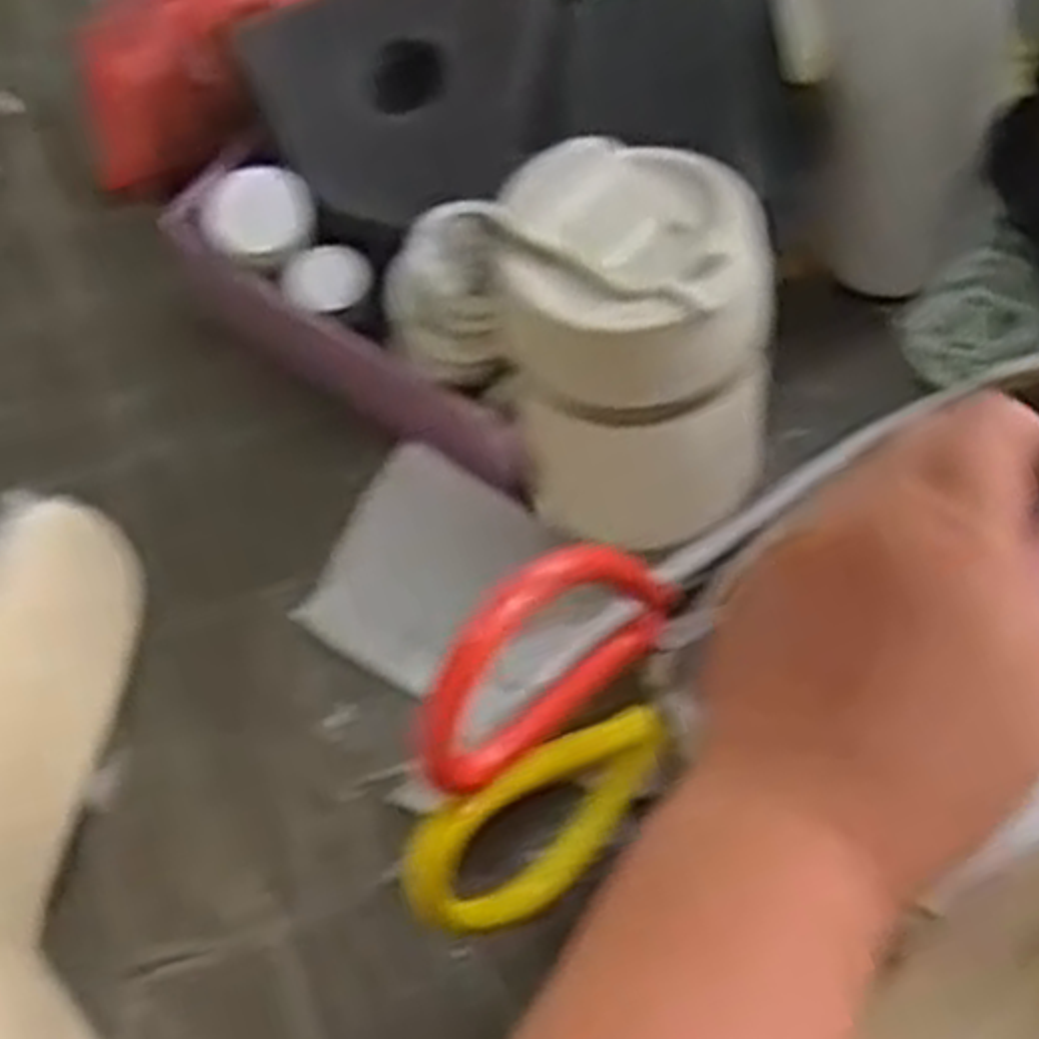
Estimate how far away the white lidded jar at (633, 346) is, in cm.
50.7
